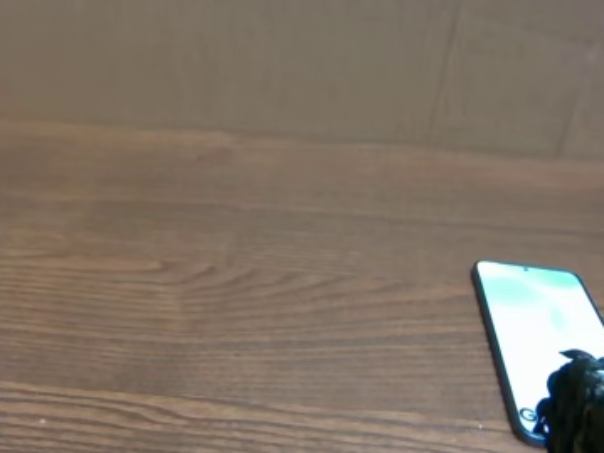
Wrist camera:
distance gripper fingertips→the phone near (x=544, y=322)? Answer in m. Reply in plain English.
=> I'd put it at 0.327 metres.
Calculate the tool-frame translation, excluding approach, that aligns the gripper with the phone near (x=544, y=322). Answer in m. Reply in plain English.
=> Shift 0.192 metres to the right and 0.153 metres down.
